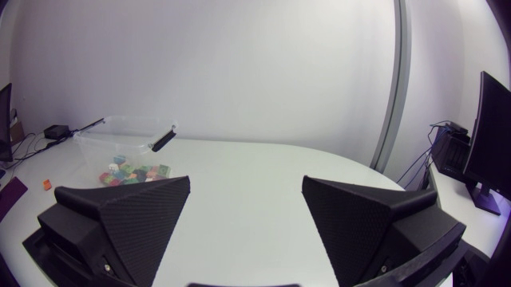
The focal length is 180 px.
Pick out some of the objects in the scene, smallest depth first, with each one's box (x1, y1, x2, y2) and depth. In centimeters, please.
1. clear plastic bin: [73, 116, 176, 186]; 30.2 cm
2. colorful cube: [113, 155, 126, 165]; 33.3 cm
3. colorful cube: [121, 164, 135, 176]; 34.4 cm

